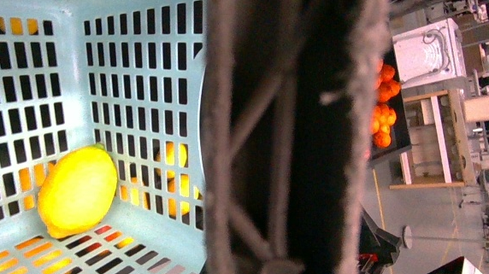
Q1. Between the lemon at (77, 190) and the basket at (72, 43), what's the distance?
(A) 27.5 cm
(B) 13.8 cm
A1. B

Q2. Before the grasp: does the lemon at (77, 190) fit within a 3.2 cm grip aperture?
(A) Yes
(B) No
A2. B

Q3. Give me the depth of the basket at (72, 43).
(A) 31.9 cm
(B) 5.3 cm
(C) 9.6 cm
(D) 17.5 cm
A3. A

